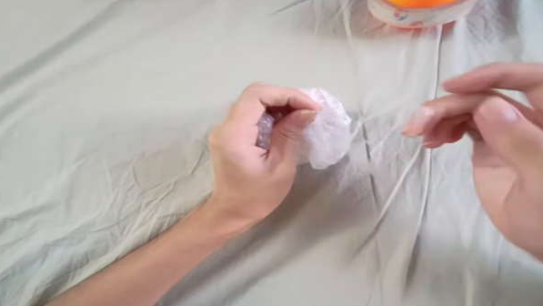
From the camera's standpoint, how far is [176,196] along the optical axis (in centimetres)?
27.2

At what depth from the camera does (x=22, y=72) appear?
0.344m

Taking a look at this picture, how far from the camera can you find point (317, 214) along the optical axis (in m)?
0.245

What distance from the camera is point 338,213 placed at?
0.244 metres

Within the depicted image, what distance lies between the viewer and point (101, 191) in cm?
28.9

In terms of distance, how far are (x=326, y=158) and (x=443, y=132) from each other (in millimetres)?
80

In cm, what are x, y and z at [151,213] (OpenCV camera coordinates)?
(-11.0, 7.5, 26.9)

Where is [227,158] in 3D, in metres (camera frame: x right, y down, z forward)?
(-0.027, 0.005, 0.183)

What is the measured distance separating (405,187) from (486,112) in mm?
134

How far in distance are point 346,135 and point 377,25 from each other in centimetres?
18.8

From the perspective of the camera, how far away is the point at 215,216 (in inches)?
8.06

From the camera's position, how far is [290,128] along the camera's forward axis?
0.192m

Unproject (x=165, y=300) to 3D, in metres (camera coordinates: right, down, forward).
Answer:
(-0.088, 0.164, 0.239)

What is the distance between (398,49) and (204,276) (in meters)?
0.336

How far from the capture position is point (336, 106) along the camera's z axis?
0.735ft

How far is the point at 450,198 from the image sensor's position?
0.770 ft
